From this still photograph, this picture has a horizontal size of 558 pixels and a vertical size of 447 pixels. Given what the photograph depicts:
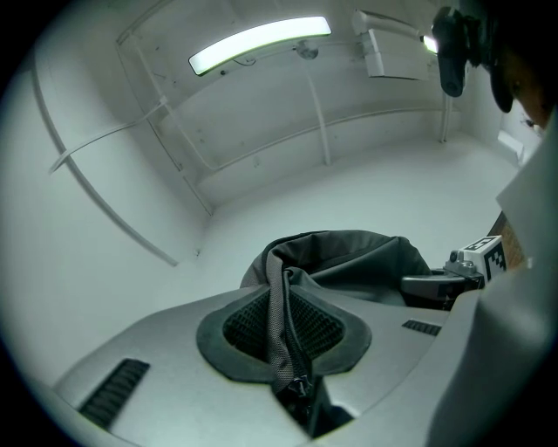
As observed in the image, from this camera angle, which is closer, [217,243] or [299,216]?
[299,216]

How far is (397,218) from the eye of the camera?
0.73 meters

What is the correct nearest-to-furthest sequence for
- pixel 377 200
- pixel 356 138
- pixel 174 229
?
pixel 377 200 < pixel 174 229 < pixel 356 138

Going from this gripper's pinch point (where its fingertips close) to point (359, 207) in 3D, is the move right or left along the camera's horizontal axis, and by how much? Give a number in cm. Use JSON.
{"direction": "right", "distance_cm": 59.0}

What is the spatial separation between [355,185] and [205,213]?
1683 millimetres

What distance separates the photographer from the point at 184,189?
1.27m

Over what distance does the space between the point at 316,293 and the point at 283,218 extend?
39.26 inches

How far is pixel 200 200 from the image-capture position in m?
1.49

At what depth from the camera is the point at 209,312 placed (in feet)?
0.20

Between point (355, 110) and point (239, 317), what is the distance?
2.13 m

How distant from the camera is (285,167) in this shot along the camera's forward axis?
62.80 inches

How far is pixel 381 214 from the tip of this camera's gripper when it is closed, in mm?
1002

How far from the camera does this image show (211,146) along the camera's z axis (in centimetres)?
140.0

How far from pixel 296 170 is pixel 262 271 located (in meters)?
1.58

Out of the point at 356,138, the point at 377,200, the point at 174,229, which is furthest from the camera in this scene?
the point at 356,138

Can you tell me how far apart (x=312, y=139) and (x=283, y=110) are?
1.536ft

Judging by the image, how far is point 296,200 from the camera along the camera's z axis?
3.829ft

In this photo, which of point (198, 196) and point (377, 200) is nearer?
point (377, 200)

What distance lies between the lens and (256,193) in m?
1.45

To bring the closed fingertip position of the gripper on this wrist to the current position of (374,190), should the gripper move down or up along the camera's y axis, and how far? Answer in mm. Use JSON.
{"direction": "up", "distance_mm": 320}

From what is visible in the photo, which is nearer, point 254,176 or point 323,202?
point 323,202

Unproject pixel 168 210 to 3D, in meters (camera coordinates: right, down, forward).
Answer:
(-1.035, -0.110, 1.012)

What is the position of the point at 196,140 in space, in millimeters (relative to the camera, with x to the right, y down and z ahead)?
(-981, -973, 1253)

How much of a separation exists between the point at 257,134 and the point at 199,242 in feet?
4.65

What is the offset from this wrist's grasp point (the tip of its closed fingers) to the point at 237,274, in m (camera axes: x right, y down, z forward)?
(-0.317, 0.327, 0.791)

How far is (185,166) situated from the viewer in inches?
52.21

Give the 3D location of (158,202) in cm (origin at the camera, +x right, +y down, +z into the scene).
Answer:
(-107.6, -17.4, 91.6)
